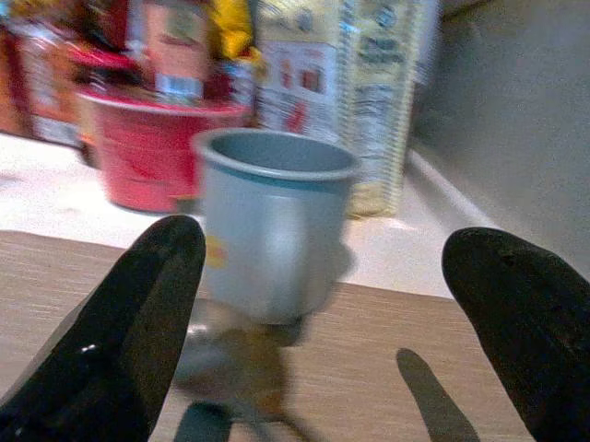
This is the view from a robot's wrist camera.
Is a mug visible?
yes

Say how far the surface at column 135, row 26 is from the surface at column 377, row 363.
38.2 cm

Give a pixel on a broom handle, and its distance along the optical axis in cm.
I can't see the broom handle here.

